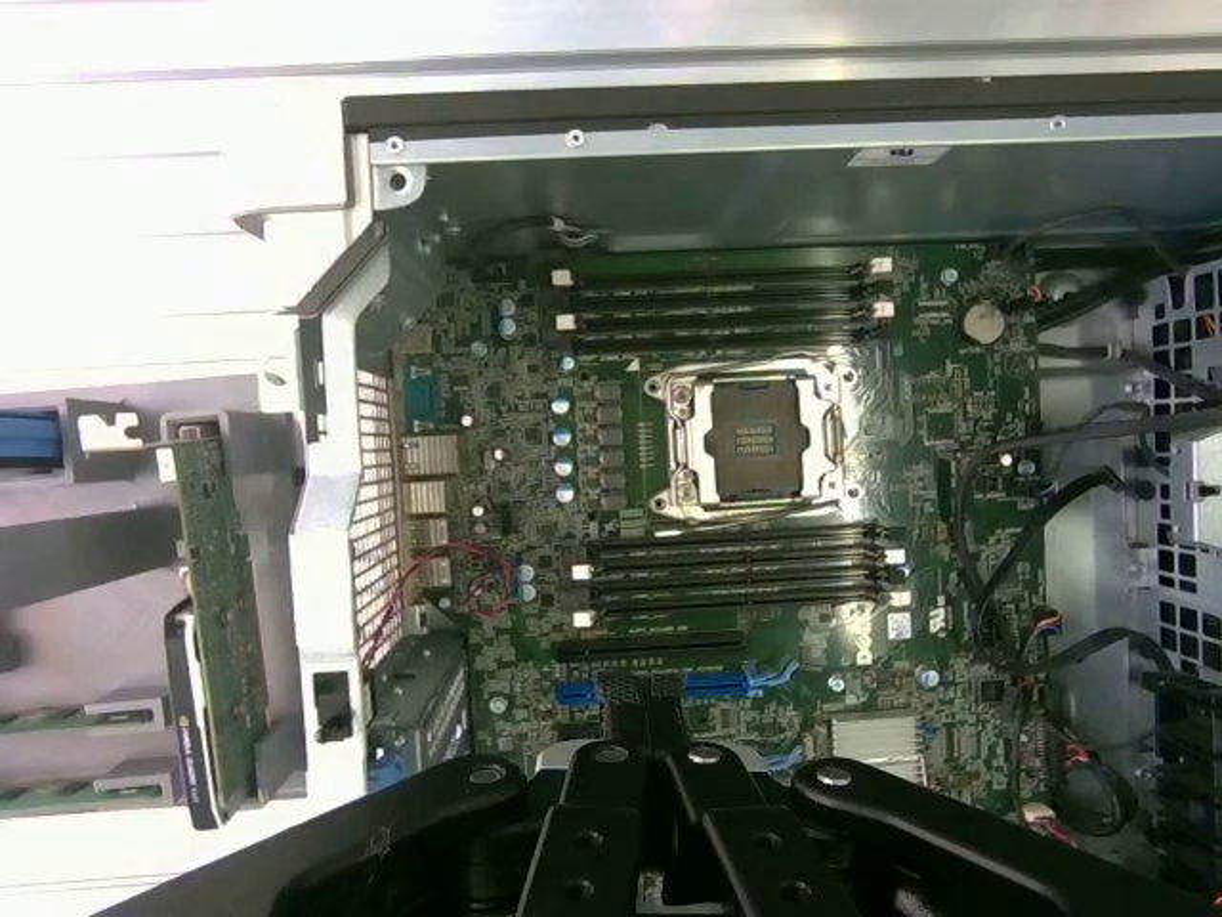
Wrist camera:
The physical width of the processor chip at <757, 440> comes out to 5.0 centimetres.
